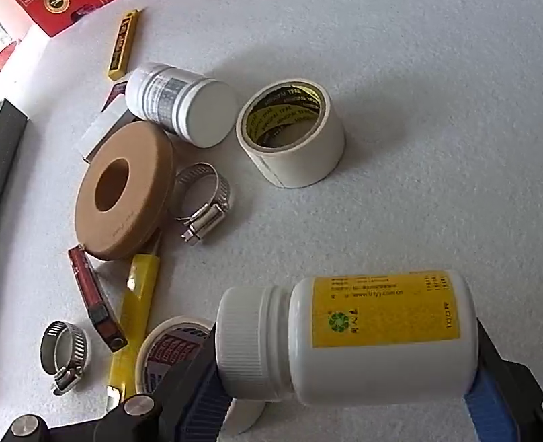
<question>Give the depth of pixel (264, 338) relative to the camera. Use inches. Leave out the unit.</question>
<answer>3.7</answer>
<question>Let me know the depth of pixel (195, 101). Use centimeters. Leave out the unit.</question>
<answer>21.2</answer>
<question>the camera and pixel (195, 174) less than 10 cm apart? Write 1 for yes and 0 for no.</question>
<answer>0</answer>
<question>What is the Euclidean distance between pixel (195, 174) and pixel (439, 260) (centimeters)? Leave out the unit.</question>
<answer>13.9</answer>
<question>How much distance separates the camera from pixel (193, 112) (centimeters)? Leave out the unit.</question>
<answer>21.5</answer>
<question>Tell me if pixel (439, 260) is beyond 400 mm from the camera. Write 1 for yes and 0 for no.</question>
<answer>0</answer>
